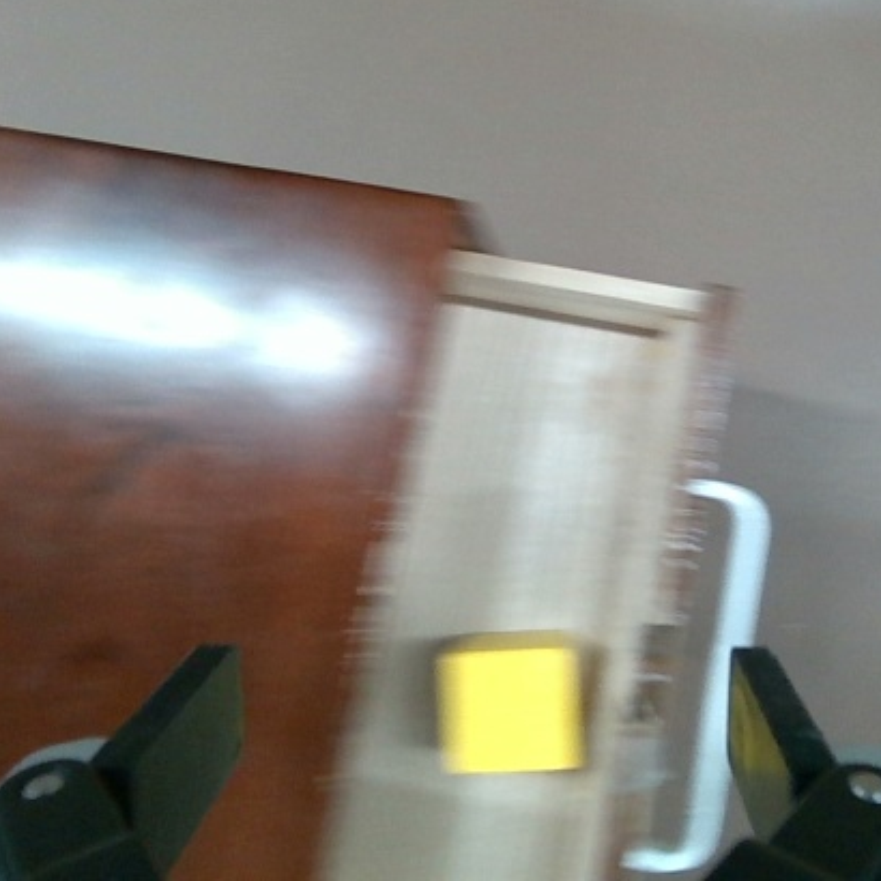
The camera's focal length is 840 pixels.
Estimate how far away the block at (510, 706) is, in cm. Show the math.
Real size ≈ 5.6 cm
Edges: (508, 635), (513, 770)
Size in the image = sqrt((513 - 508)^2 + (770 - 635)^2) = 135 px
Distance from the camera = focal length * real size / size in the image = 840 * 5.6 / 135 = 34.8 cm
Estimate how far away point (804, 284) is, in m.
0.527
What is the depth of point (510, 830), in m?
0.379
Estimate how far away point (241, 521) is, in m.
0.324
